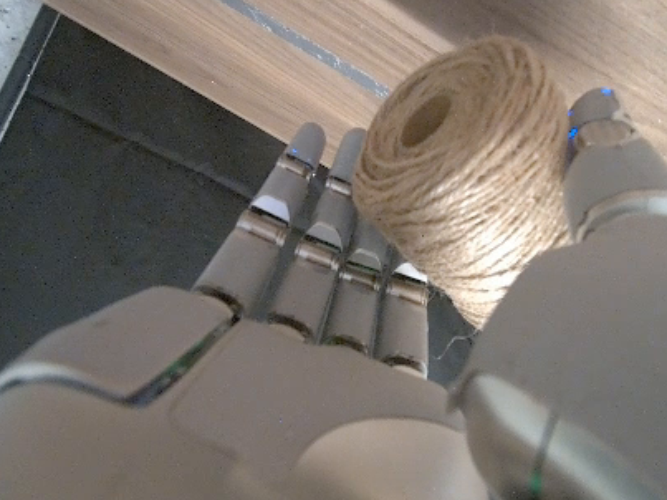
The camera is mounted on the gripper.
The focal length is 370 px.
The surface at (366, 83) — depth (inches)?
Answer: 12
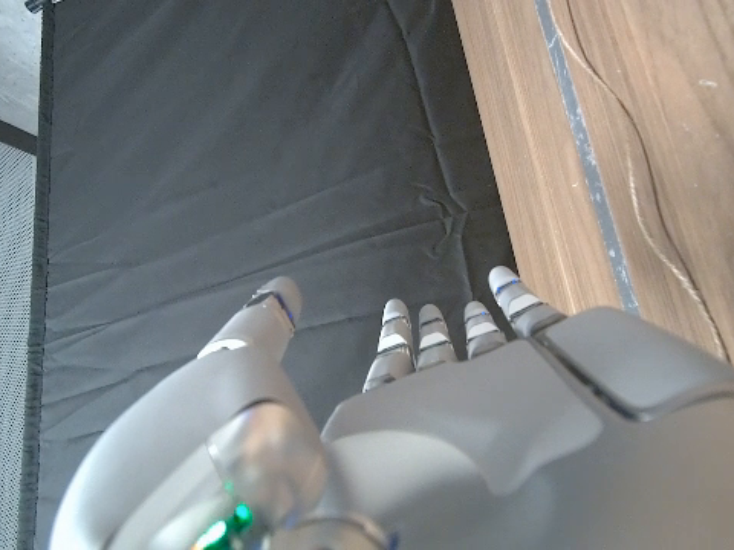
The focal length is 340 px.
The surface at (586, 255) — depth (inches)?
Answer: 11
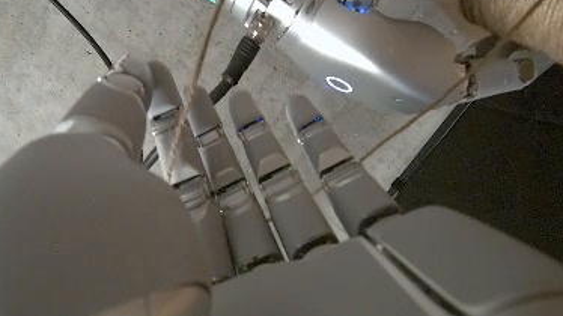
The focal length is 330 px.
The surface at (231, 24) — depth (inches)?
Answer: 29
